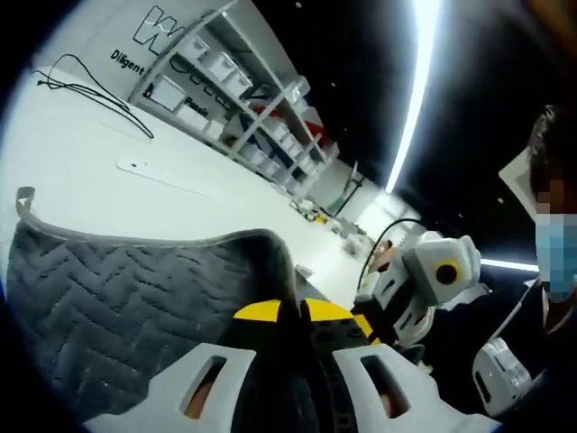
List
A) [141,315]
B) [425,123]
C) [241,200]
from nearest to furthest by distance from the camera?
[141,315] → [241,200] → [425,123]

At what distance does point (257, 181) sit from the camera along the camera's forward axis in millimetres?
1063

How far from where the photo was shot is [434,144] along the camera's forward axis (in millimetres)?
2470

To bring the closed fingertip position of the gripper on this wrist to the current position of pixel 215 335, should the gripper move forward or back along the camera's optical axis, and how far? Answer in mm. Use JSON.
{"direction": "back", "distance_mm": 22}

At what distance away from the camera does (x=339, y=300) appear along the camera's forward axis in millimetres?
346

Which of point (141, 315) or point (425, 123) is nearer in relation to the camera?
point (141, 315)

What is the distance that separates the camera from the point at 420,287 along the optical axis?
155mm

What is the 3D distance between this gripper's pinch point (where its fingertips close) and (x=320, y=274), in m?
0.306

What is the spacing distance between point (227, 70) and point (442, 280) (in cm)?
222.0

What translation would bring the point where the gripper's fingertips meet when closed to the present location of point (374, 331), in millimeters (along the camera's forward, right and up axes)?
(15, 78, -54)

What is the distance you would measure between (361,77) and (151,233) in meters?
3.173

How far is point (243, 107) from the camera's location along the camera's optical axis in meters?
2.028

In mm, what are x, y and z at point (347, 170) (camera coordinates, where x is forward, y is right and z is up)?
(5829, 1780, 1449)

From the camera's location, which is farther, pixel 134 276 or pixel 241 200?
pixel 241 200

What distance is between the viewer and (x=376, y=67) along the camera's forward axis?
5.927 feet

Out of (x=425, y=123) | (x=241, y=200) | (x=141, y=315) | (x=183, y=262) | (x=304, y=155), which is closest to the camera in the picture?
(x=141, y=315)

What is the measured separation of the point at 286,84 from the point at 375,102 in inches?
59.84

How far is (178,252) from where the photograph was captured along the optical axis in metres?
0.142

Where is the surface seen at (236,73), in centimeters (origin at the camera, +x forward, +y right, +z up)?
(157.9, -59.4, 153.6)

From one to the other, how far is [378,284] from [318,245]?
1.768ft

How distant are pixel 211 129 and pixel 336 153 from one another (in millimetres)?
4330

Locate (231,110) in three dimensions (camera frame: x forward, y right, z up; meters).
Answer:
(2.527, -0.934, 1.630)

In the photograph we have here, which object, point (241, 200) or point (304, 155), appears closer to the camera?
point (241, 200)

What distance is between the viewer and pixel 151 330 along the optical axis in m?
0.070

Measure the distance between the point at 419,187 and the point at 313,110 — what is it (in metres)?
3.315

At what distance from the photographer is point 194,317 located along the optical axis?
0.103 meters

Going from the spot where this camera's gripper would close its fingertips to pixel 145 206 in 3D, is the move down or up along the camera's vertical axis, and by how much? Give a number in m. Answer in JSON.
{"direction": "up", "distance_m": 0.062}
